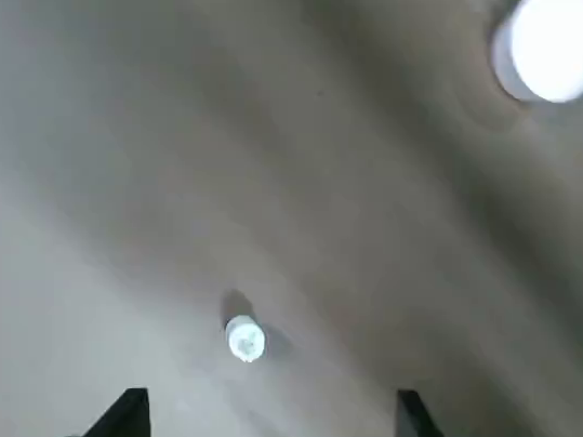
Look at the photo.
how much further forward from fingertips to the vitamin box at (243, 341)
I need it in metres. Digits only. 0.232
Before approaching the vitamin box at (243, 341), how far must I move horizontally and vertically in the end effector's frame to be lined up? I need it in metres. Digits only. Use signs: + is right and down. (-0.047, 0.055)
